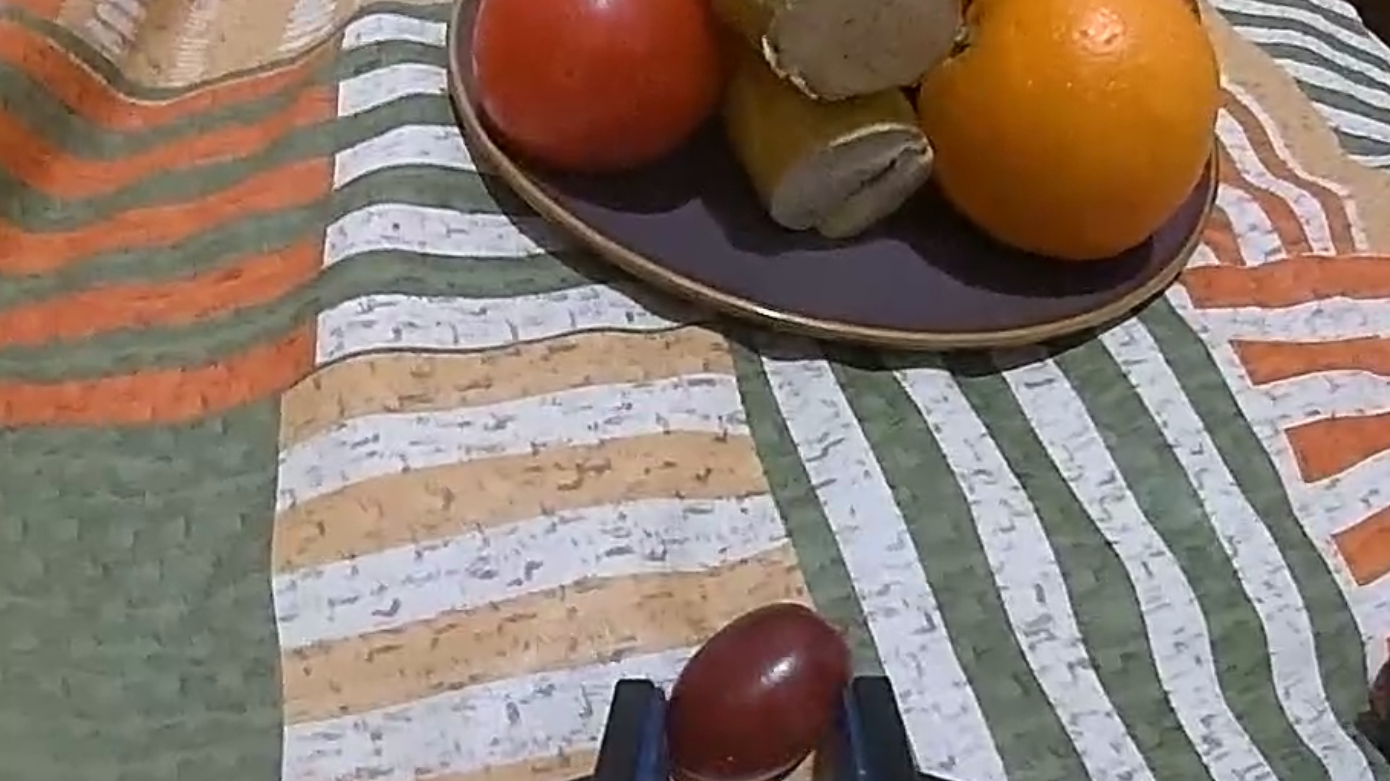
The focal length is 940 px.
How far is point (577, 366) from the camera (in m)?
0.163
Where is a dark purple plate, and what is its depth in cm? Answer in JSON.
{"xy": [684, 225], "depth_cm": 18.6}
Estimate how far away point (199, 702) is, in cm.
12.1
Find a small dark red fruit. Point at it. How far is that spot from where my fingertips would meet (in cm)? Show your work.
Where the fingertips would meet: pixel (758, 715), depth ≈ 13.1 cm
Small dark red fruit: pixel (760, 687), depth ≈ 11.7 cm
Forward = object depth − fingertip depth = 11.7 − 13.1 = -1.4 cm
Right of the fingertips ≈ 0.0 cm
Down from the fingertips ≈ -0.7 cm
Total distance = √(forward² + right² + down²) = √((-1.4)² + 0.0² + (-0.7)²) = 1.6 cm
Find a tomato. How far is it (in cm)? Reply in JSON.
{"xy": [600, 52], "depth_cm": 15.8}
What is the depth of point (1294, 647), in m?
0.151
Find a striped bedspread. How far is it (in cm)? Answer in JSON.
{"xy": [89, 508], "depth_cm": 13.5}
